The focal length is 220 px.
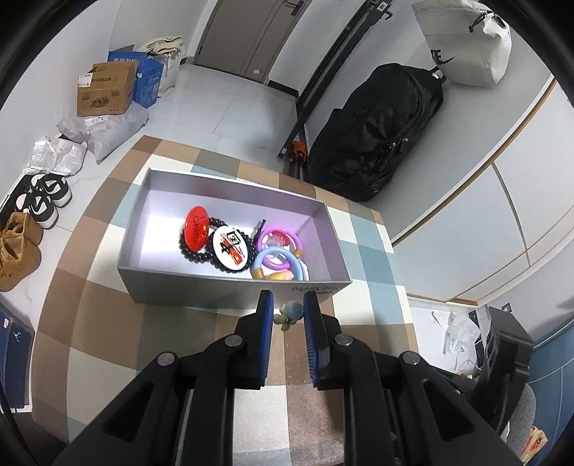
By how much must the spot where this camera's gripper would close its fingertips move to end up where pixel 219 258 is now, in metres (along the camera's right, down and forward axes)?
(-0.056, -0.023, 0.050)

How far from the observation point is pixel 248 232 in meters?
0.235

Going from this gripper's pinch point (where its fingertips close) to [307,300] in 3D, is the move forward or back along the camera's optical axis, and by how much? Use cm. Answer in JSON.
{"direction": "back", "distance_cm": 2.0}

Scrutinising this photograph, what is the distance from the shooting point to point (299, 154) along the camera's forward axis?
1.083 metres

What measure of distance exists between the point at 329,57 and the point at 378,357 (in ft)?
7.207

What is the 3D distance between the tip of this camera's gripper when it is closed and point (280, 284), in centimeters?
2.2

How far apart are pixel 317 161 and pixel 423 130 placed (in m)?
0.308

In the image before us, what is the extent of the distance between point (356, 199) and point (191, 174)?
0.461m

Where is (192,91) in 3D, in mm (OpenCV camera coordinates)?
(-674, -1098, 1207)

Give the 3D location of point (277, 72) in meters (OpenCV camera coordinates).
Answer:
(-0.097, -1.775, 1.781)

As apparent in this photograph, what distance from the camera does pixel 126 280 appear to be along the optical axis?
114 mm

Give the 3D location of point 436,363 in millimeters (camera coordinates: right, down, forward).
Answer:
(777, 619, 826)

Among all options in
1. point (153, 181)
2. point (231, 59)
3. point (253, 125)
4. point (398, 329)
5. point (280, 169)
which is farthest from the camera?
point (231, 59)

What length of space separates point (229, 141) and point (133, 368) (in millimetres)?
1133

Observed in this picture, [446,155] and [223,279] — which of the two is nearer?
[223,279]

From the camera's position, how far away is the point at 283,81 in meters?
1.871

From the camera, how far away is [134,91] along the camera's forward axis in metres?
0.693

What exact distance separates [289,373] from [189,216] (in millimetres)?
162

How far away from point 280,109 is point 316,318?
1.905 meters

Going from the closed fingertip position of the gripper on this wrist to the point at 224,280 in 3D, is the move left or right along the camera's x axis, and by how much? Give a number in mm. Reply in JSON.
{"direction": "left", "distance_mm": 38}

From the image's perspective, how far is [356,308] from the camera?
249mm

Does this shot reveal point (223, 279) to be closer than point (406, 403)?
No

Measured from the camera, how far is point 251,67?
5.632 feet

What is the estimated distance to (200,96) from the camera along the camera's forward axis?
1203 mm

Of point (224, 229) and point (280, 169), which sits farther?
point (280, 169)

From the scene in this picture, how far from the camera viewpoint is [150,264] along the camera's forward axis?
0.170m

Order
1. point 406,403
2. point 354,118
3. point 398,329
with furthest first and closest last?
point 354,118, point 398,329, point 406,403
